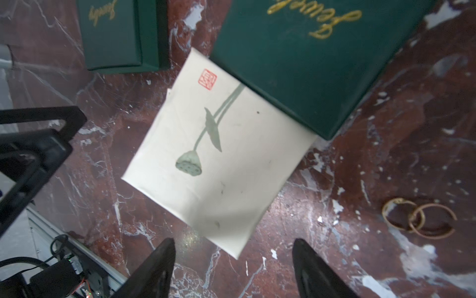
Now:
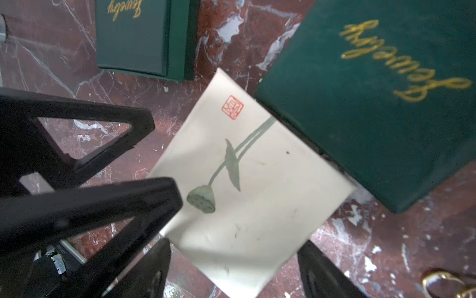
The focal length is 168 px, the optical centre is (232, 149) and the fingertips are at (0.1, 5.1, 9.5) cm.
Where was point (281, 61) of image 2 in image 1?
[225, 27]
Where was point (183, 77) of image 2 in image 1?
[159, 65]
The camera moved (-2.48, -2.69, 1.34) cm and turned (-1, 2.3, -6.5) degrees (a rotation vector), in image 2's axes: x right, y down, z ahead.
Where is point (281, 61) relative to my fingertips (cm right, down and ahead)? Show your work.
In image 1: (225, 27)
Lens distortion: small
With the camera's turn undone = (225, 27) rotated by (1, -2.3, 6.5) degrees = (232, 22)
Disparity in x = 232 - 281 = -49 px
Pixels from centre = 232 - 232 = 0 px
Depth = (focal length * move right - pixels from centre * move ahead) / disparity = (168 * (-2.48) - 0 * 1.34) / (-49) = (-416.64 - 0) / (-49) = -416.64 / (-49) = 8.5 cm
Right of the camera ≈ 2.5 cm
Down from the camera ≈ -4.2 cm
Offset = (right, down, depth) - fingertips = (2.5, -4.2, 8.5) - (0.1, 5.1, 9.5) = (2.4, -9.3, -1.0) cm
Between the fingers? no
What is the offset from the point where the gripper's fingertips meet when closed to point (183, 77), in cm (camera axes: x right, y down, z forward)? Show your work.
In image 1: (159, 65)
Lens distortion: small, but non-square pixels can throw off triangulation
Depth by eye ≈ 13.4 cm
Right of the camera ≈ -3.9 cm
Down from the camera ≈ -5.4 cm
Offset = (right, down, depth) - fingertips = (-3.9, -5.4, 13.4) - (0.1, 5.1, 9.5) = (-4.0, -10.5, 3.9) cm
Between the fingers? no
